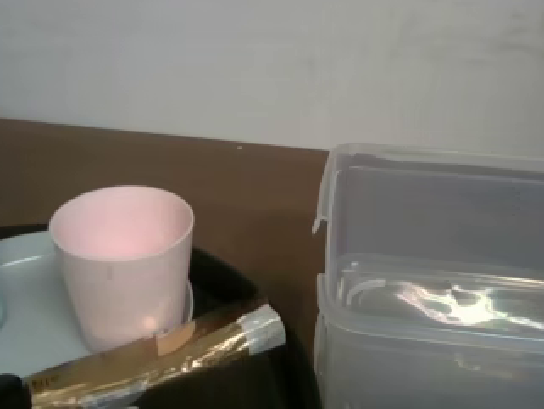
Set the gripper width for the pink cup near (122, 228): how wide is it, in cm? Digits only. 6.9
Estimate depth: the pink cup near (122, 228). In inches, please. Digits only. 13.1
